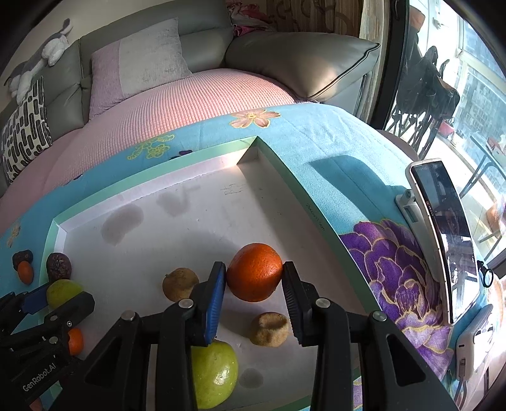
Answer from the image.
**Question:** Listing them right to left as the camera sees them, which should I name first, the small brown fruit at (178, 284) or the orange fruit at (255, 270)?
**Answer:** the orange fruit

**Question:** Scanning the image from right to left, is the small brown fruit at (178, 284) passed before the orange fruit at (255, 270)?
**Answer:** no

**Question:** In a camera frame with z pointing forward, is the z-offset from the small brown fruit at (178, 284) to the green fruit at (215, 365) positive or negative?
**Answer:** negative

